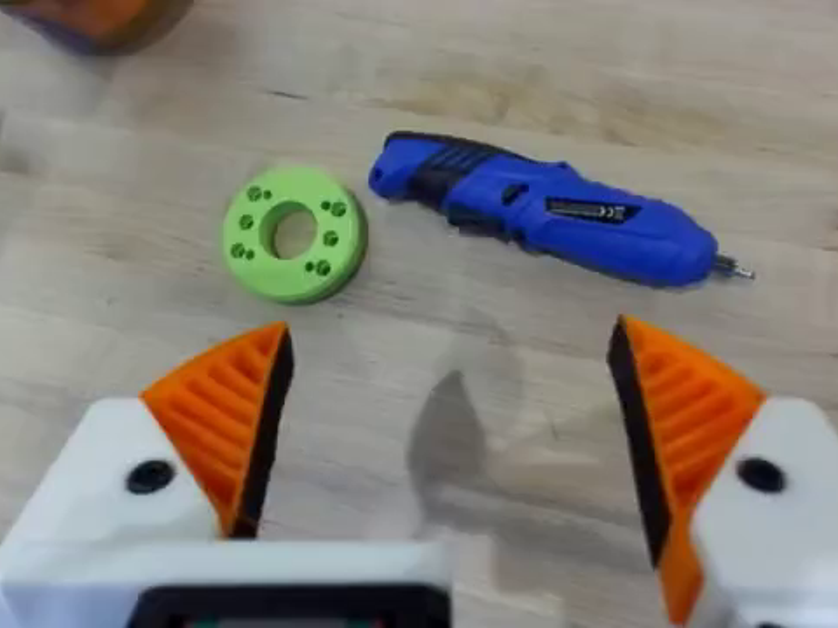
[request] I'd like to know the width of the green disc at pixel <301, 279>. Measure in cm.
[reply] 9.2
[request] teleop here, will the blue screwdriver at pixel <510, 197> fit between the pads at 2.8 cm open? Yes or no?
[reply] No.
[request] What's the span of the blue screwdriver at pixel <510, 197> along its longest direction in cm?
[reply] 21.9
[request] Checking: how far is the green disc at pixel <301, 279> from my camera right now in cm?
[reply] 39.2
